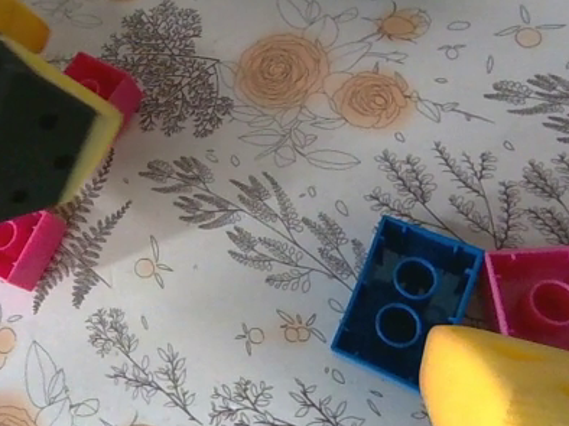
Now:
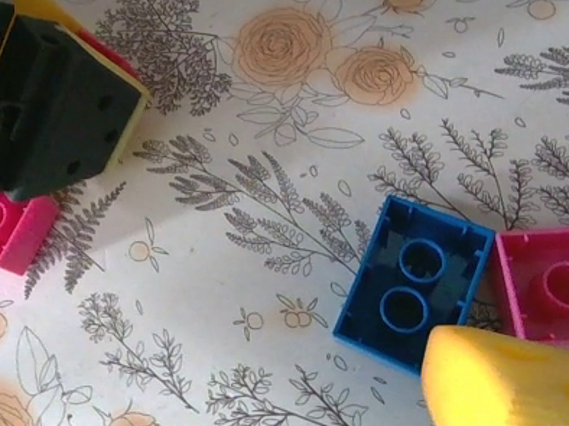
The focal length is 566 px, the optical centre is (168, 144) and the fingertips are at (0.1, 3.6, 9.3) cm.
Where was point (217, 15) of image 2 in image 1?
[219, 40]
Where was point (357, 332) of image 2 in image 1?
[354, 347]
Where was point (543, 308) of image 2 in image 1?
[530, 324]
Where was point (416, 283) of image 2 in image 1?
[410, 300]
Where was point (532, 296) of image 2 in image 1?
[519, 313]
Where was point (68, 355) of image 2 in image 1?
[76, 369]
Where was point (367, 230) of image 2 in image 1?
[363, 248]
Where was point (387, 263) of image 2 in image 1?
[382, 280]
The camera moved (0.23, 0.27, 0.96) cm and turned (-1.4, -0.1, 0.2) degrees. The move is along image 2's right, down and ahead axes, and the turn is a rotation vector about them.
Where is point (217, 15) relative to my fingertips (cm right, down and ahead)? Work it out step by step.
Same point in image 1: (219, 40)
Lens distortion: small
With the camera's turn undone = (219, 40) rotated by (1.4, 0.1, -0.2) degrees = (220, 25)
Parallax in y = 25 − 15 = 10 px
Pixels from centre = 25 − 144 = -119 px
Depth = (focal length × move down − pixels from centre × move ahead) ÷ parallax = (566 × 0.27 − (-119) × 0.96) ÷ 10 = (152.82 − (-114.24)) ÷ 10 = 267.06 ÷ 10 = 26.7 cm
Right of the camera = (x − centre x) × depth ÷ focal length = (217 − 168) × 26.7 ÷ 566 = 2.3 cm
Down from the camera = (y − centre y) × depth ÷ focal length = (15 − 144) × 26.7 ÷ 566 = -6.1 cm
From the fingertips = (right, down, depth) − fingertips = (2.3, -6.1, 26.7) − (0.1, 3.6, 9.3) = (2.2, -9.7, 17.4) cm
If I closed now, would that point be between the fingertips? no
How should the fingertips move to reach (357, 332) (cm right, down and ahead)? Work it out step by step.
Same point in image 1: (354, 347)
Lens distortion: small
With the camera's turn undone = (354, 347) rotated by (1.4, 0.1, -0.2) degrees = (354, 331)
Parallax in x = 354 − 357 = -3 px, too small to triangulate
Estimated depth ≈ 16.9 cm
Right of the camera = (x − centre x) × depth ÷ focal length = (357 − 168) × 16.9 ÷ 566 = 5.6 cm
Down from the camera = (y − centre y) × depth ÷ focal length = (332 − 144) × 16.9 ÷ 566 = 5.6 cm
From the fingertips = (right, down, depth) − fingertips = (5.6, 5.6, 16.9) − (0.1, 3.6, 9.3) = (5.5, 2.0, 7.6) cm
If I closed now, would that point be between the fingertips? no
